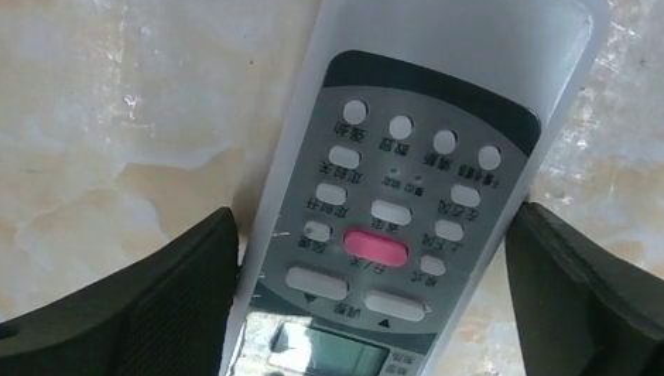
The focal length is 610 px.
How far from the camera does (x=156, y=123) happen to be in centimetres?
14.5

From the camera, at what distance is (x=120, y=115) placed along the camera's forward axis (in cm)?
14.5

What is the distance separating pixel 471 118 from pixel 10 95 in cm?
10.5

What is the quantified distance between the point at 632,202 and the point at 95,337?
123mm

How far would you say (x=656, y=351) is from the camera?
0.223 ft

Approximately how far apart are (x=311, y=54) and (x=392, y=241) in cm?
4.4

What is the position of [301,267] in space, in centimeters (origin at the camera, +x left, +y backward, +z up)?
(0.7, -14.0, -1.8)

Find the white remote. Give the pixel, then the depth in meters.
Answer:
(413,126), 0.121 meters

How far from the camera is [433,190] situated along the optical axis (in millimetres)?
128

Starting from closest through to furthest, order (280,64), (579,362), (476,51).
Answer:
(579,362), (476,51), (280,64)

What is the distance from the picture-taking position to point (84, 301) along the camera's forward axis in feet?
0.284

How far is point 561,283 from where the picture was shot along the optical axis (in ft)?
0.332

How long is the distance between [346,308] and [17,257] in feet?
0.293

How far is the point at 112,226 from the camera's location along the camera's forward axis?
16.0 cm

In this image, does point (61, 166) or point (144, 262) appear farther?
point (61, 166)

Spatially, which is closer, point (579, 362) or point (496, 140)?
point (579, 362)

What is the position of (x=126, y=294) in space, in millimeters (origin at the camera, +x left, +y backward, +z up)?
(29, -90, -15)

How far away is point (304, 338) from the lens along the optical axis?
0.151m
